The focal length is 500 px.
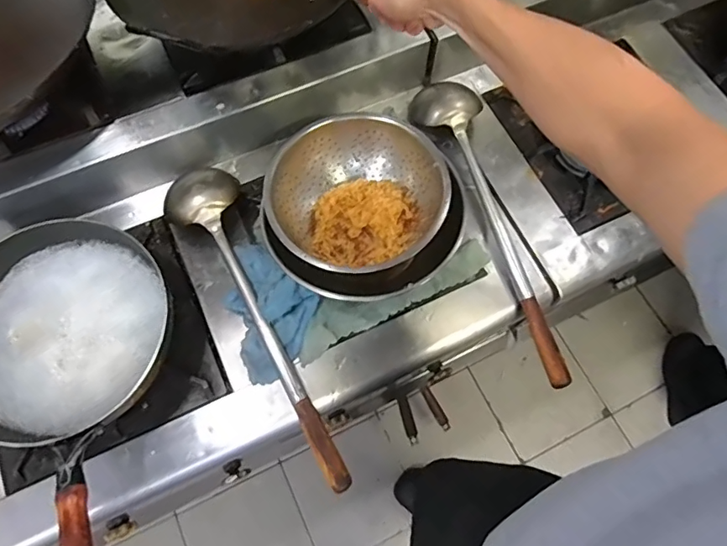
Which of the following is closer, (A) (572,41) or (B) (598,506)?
(B) (598,506)

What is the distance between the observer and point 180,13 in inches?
27.50

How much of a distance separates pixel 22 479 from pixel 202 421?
58.6 cm

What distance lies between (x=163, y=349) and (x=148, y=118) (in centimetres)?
34.5

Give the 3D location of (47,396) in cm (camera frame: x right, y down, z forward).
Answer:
(-39.8, 15.5, 63.3)

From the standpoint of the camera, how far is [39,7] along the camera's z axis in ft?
2.71

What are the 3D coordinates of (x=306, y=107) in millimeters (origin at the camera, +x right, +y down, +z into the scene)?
(-95, -277, 841)

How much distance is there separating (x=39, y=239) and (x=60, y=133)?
0.15 metres

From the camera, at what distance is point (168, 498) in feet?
2.56

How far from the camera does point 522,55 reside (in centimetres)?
43.1

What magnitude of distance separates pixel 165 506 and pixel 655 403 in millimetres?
1333

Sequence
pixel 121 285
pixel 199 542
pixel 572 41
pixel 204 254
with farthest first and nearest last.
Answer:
pixel 199 542, pixel 204 254, pixel 121 285, pixel 572 41

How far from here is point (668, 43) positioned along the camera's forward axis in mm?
910

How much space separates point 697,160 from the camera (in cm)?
32.8

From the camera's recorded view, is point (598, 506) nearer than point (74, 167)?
Yes

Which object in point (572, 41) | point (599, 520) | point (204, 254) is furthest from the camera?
point (204, 254)

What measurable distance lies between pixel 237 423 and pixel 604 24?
117.9cm

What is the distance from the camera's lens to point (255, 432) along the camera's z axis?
1.28 m

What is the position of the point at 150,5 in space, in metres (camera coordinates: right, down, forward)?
(-0.293, -0.369, 0.693)

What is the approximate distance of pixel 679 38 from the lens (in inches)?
36.04

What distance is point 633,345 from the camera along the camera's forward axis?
4.936ft

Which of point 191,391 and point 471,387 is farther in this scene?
point 471,387

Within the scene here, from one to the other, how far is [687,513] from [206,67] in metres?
0.76
